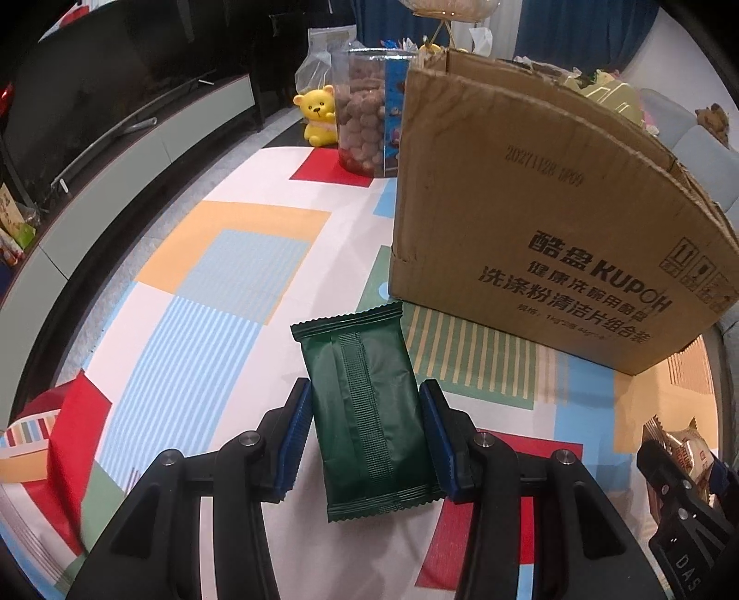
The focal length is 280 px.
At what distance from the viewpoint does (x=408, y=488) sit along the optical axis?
9.8 centimetres

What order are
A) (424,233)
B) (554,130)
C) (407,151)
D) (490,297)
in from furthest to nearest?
1. (490,297)
2. (424,233)
3. (407,151)
4. (554,130)

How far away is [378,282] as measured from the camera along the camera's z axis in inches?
8.33

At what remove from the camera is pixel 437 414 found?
93 millimetres

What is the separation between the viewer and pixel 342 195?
10.73 inches

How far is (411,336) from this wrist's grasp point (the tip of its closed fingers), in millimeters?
68

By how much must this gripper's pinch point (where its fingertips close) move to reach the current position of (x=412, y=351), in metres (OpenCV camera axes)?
(0.030, -0.010, 0.051)

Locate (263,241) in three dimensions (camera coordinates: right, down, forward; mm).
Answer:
(-93, -66, 240)

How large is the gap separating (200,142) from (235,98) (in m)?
0.331

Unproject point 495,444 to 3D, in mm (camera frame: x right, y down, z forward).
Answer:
(39, 40, 74)

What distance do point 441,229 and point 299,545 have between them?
0.188m

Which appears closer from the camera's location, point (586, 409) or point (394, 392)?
point (394, 392)

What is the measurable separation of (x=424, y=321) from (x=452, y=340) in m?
0.024

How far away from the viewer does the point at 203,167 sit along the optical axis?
1134 mm

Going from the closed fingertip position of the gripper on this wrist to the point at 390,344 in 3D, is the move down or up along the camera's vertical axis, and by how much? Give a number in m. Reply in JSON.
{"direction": "up", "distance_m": 0.021}

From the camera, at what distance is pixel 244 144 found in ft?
4.157

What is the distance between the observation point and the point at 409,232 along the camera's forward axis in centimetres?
14.1

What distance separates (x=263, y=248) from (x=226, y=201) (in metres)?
0.111

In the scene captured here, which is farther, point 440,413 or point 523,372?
point 523,372

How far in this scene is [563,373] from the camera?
0.551 feet

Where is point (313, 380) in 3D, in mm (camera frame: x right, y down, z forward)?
(-23, 29, 119)

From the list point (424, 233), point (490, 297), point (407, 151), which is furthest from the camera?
point (490, 297)

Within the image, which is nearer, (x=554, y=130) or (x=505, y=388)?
(x=554, y=130)

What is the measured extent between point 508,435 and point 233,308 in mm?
213

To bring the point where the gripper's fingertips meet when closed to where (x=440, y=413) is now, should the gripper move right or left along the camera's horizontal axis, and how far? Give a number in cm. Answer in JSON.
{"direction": "right", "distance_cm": 2.6}

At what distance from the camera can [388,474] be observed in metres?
0.101

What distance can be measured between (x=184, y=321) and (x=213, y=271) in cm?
5.2
